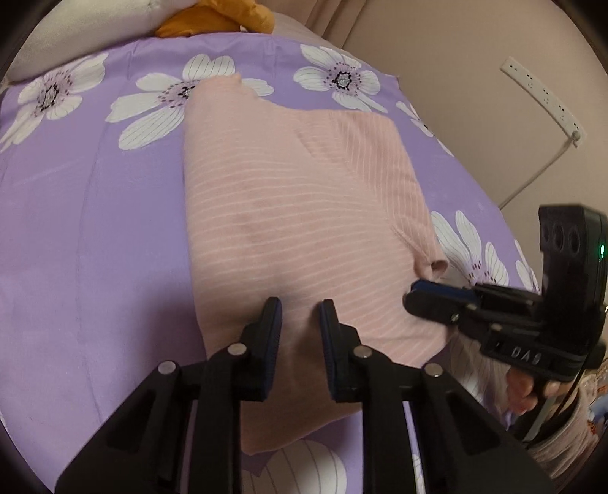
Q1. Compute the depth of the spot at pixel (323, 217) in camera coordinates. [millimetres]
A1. 135 mm

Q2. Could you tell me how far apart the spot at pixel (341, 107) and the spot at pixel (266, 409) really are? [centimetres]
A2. 41.5 cm

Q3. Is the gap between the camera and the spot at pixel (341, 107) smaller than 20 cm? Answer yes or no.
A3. no

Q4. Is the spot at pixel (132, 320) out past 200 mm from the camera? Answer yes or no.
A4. no

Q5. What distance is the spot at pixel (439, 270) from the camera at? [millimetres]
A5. 170 mm

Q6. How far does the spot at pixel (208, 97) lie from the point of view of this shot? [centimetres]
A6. 13.2 cm

